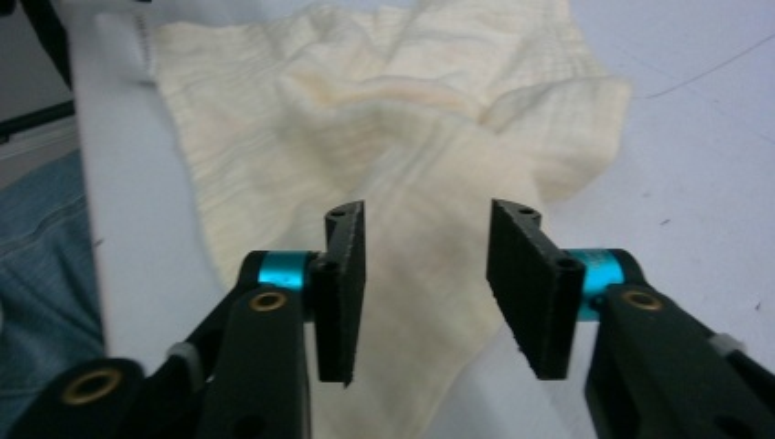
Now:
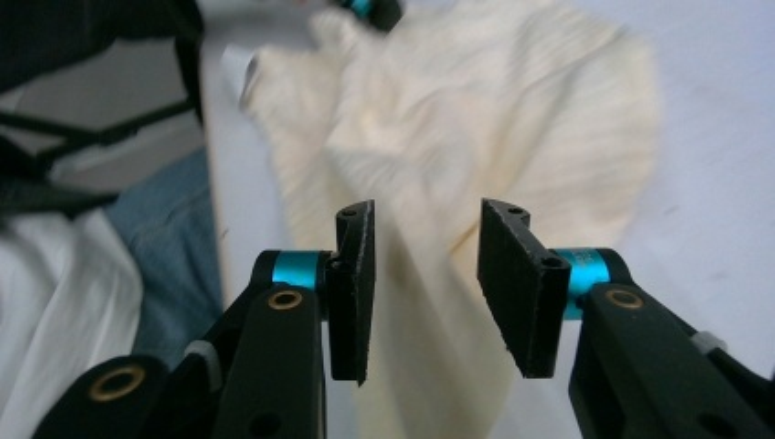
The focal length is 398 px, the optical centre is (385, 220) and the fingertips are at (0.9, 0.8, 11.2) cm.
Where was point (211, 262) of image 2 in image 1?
[96, 278]
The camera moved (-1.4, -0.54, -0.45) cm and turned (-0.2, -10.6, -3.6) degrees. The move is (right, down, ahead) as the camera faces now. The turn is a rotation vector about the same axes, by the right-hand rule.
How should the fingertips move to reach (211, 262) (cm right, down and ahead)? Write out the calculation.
Same point in image 1: (96, 278)
Lens distortion: small, but the shift is too small to rely on once the turn is undone
Depth ≈ 32.4 cm
Right of the camera = (x - centre x) * depth / focal length = (211 - 385) * 32.4 / 398 = -14.2 cm
Down from the camera = (y - centre y) * depth / focal length = (262 - 220) * 32.4 / 398 = 3.4 cm
From the fingertips = (right, down, depth) - fingertips = (-14.2, 3.4, 32.4) - (0.9, 0.8, 11.2) = (-15.1, 2.6, 21.2) cm
If I closed now, would that point be between the fingertips? no
